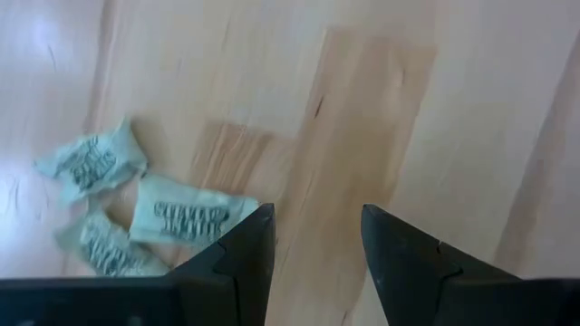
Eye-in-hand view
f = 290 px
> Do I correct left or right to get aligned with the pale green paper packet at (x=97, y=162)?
left
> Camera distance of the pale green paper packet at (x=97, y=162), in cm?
13.4 cm
